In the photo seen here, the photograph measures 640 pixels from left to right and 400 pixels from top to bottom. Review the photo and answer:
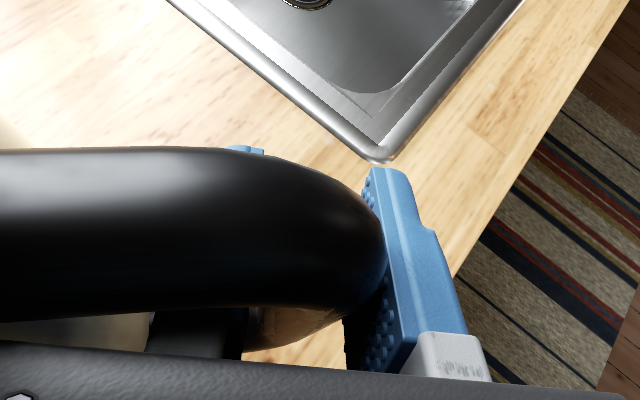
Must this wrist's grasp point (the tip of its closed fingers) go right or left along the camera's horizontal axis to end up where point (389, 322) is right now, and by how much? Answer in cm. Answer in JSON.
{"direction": "right", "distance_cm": 1.7}

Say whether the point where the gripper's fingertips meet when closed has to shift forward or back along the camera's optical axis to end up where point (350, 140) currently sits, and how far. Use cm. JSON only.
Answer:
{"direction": "forward", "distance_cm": 23.8}

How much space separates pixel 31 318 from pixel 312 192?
41 mm

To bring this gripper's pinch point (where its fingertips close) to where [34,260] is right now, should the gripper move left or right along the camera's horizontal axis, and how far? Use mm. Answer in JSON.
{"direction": "left", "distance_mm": 30}

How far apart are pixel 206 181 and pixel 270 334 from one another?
0.356ft

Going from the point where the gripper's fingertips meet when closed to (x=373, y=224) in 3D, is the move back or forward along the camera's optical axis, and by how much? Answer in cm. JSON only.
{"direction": "back", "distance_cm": 5.1}

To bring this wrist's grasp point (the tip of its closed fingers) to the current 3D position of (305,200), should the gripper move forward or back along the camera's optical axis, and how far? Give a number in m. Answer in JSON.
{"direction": "back", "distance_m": 0.065}

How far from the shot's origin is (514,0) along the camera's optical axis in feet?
1.555

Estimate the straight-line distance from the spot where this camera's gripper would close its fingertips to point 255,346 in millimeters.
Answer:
77

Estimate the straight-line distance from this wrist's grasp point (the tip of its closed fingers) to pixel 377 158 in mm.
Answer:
245

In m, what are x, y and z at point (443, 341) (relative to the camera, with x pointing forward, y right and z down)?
(0.081, 0.021, 0.025)

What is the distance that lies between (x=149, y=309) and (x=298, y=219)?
0.93 inches

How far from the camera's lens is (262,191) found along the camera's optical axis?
0.063 m

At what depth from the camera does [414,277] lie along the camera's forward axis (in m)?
0.093

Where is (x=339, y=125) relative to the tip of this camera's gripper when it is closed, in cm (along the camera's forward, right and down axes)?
(24.0, 2.0, -6.2)

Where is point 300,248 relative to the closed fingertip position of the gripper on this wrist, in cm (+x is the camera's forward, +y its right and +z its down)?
(-6.7, 0.1, 0.4)

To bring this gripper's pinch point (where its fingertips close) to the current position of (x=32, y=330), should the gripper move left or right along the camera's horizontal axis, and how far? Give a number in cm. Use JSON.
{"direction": "left", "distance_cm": 5.1}

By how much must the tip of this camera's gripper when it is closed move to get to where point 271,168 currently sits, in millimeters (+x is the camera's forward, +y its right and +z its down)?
(-64, -3, -7)

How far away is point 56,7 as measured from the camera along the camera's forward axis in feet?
1.181

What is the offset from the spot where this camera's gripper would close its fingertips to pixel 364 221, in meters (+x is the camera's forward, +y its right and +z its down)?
(-0.054, 0.011, 0.001)
